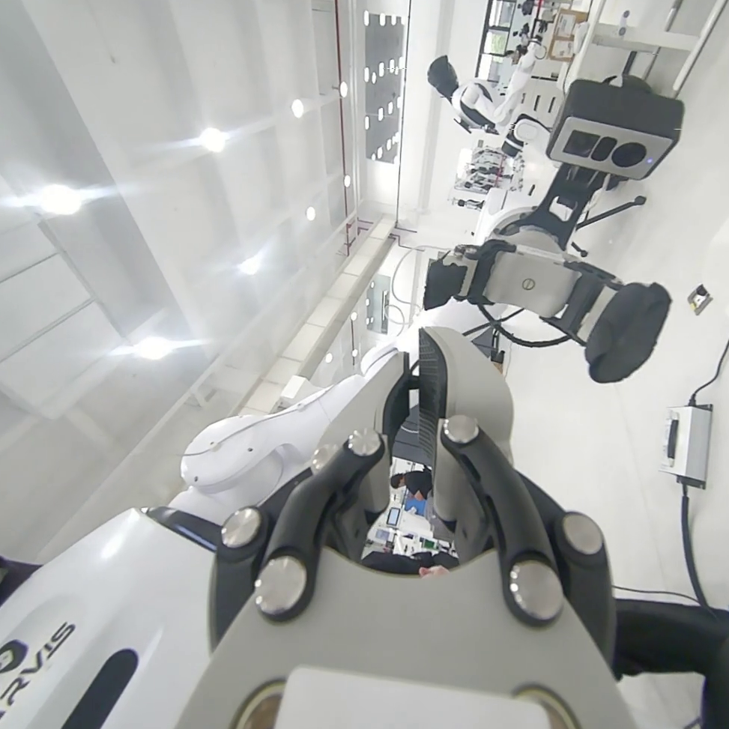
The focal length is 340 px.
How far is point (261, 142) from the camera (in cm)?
463.6
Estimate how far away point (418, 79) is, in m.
5.723
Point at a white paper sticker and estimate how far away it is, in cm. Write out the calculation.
Location: (338, 720)
Opposite edges: (277, 719), (547, 719)
Size in the image = 547 - 277 = 270 px
Physical size ≈ 3.6 cm
Distance from the camera = focal length × physical size / size in the image = 340 × 3.6 / 270 = 4.5 cm
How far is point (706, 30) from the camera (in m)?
1.707
